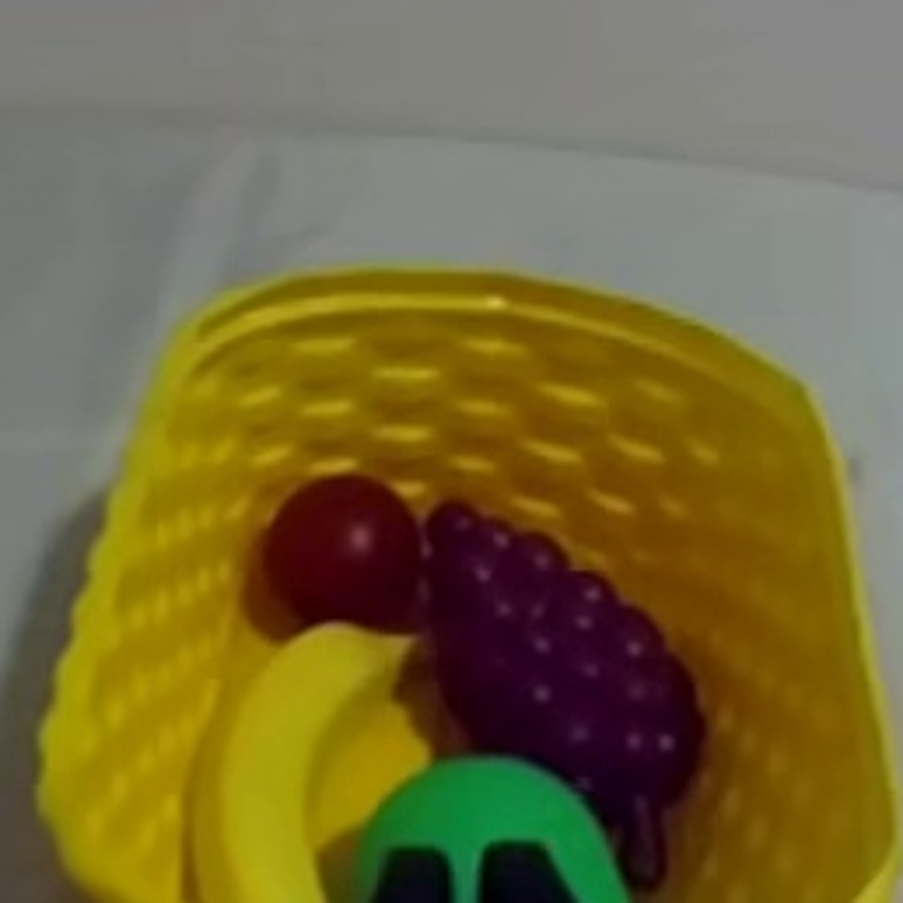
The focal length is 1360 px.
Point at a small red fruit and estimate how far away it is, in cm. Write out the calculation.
Position in the image: (341, 547)
Edges: (260, 546), (421, 558)
Size in the image = √((421 - 260)² + (558 - 546)²) = 161 px
True size ≈ 5.1 cm
Distance = focal length × true size / size in the image = 1360 × 5.1 / 161 = 43.1 cm
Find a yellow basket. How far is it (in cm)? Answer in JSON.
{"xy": [467, 320], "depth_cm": 41.1}
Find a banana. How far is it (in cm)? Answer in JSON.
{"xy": [267, 775], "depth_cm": 36.8}
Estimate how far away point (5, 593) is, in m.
0.449
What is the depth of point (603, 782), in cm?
37.0
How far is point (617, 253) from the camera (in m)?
0.602
